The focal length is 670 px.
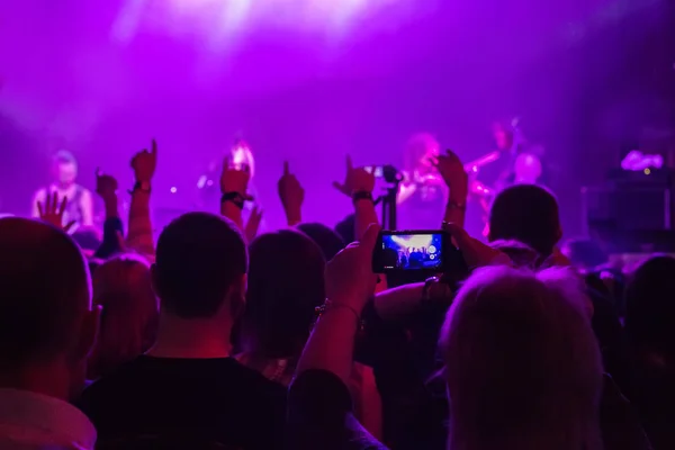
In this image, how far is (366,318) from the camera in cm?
170

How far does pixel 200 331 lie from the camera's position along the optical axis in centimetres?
154

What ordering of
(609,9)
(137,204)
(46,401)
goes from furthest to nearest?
(609,9)
(137,204)
(46,401)

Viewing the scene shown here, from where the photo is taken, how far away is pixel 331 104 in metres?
11.3

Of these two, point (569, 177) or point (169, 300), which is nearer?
point (169, 300)

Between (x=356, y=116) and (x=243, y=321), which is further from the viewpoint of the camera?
(x=356, y=116)

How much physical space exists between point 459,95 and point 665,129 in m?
3.21

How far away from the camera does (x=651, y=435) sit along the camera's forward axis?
84.4 inches

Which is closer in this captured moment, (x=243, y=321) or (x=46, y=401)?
(x=46, y=401)

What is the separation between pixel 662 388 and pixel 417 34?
9.24 m

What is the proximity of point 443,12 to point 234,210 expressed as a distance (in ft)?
27.7

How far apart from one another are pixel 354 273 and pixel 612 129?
9226 millimetres

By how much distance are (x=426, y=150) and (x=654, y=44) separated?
3.72m

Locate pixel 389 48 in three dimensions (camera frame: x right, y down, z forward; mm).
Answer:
(839, -2823, 10805)

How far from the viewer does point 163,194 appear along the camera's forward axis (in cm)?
1096

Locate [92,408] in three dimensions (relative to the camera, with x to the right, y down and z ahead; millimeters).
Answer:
(-503, 378, 1386)

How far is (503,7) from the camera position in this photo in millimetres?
10195

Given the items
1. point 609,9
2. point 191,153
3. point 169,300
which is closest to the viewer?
point 169,300

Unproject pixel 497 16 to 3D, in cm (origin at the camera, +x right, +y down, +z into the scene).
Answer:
(245, -319, 1030)

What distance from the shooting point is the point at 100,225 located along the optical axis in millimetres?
9508

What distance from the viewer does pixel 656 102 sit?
30.3ft

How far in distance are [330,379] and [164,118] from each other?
34.6 feet

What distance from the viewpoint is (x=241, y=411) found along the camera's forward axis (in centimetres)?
139
